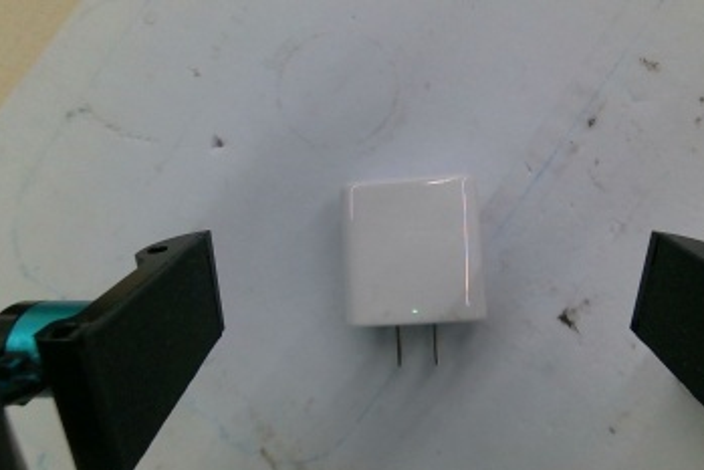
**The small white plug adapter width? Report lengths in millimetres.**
To fit around the small white plug adapter, the fingers should spread 45 millimeters.

